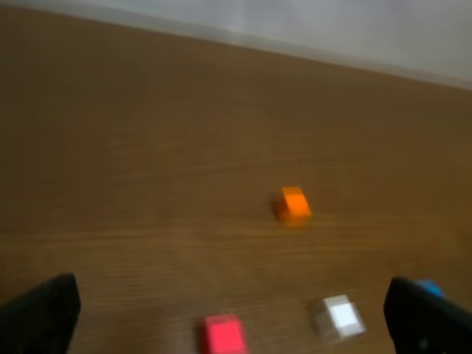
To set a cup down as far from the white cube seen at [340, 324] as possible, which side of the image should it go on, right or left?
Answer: left
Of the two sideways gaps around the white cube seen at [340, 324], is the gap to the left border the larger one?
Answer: yes
